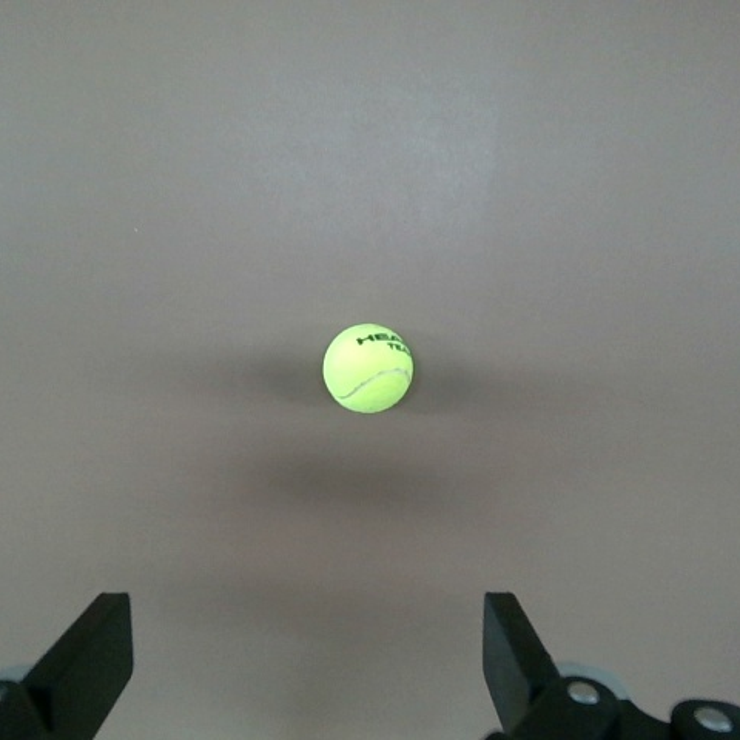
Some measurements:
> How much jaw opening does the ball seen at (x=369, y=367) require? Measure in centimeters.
I'd estimate 6.5 cm.
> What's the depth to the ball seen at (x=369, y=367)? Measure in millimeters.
Estimated at 418 mm.
